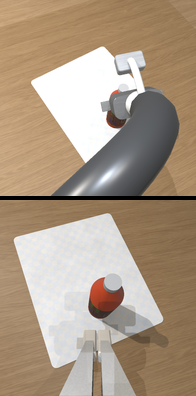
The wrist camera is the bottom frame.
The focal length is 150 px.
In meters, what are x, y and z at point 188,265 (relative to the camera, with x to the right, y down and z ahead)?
(0.309, -0.111, 0.501)

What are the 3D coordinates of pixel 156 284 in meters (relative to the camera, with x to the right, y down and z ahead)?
(0.186, -0.044, 0.470)

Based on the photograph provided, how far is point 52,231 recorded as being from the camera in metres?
0.483

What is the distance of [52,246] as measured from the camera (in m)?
0.469

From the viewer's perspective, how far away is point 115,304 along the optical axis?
0.282 m

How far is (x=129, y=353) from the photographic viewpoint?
0.406 m

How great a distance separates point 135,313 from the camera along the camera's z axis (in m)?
0.436

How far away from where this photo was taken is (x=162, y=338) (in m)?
0.426

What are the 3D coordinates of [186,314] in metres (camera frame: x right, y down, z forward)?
(0.273, 0.051, 0.453)

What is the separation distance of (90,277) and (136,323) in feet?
0.634

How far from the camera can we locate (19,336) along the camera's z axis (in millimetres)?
390

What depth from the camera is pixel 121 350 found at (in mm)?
406

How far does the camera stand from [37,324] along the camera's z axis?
40.3 cm

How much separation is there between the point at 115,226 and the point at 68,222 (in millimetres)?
165

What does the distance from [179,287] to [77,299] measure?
32.8 centimetres

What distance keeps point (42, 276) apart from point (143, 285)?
31.4cm
